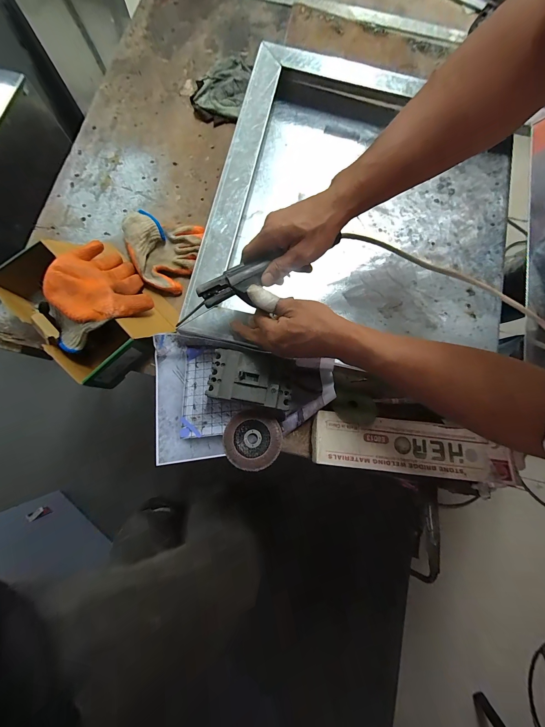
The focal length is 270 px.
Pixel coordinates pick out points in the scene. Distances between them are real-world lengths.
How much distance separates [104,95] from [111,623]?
928 millimetres

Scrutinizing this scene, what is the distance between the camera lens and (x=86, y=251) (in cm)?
44.6

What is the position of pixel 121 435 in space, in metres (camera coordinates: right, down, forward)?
(-0.667, 0.317, 1.206)

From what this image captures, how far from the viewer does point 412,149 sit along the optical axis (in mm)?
286

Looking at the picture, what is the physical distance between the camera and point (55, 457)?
1058mm

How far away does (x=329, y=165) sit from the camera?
1.912ft

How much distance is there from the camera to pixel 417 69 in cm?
62.1

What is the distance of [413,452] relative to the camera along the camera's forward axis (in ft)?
1.40

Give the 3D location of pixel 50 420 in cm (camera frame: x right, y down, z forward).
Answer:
(-90.6, 23.1, 111.3)

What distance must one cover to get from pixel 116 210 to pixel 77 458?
997mm

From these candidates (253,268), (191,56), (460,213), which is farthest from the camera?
(191,56)

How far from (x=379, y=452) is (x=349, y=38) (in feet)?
2.92

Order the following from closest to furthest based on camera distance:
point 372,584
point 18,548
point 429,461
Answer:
1. point 429,461
2. point 18,548
3. point 372,584

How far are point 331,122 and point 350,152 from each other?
74 mm

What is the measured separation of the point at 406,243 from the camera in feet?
1.77

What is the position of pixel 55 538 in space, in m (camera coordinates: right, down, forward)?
(-0.702, 0.565, 0.881)

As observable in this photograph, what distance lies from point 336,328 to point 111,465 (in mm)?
1188

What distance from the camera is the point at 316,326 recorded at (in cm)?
32.3

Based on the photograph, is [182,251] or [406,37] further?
[406,37]

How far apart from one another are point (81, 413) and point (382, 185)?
1351 mm

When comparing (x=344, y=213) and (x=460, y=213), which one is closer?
(x=344, y=213)

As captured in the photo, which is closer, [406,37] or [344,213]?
[344,213]

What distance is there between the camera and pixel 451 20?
2.232ft
